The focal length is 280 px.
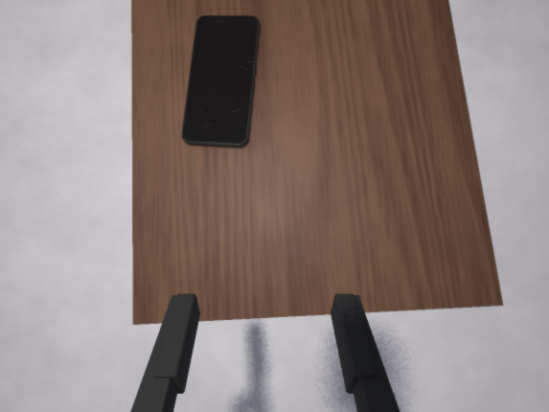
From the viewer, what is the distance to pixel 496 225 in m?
0.29

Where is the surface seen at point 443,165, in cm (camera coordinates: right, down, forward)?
(17.2, -4.2, 29.7)

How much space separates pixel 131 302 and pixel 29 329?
11.7cm

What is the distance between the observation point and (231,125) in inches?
12.12

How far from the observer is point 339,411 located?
0.885 feet

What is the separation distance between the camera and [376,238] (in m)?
0.29

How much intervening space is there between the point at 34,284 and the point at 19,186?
115mm

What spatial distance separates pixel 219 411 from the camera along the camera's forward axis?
0.28 m

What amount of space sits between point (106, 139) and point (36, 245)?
0.465ft

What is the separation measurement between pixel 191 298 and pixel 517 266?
31.2 centimetres

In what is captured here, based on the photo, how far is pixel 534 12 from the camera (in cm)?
31.5

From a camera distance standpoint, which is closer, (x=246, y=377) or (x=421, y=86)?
(x=246, y=377)

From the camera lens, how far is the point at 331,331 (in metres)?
0.28

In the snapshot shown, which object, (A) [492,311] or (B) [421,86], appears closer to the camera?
(A) [492,311]

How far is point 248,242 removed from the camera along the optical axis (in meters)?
0.30

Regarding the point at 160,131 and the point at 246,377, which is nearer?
the point at 246,377

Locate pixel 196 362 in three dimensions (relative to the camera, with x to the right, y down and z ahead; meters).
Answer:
(-0.078, 0.158, 0.283)

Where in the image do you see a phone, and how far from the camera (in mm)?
(221, 80), 316 mm
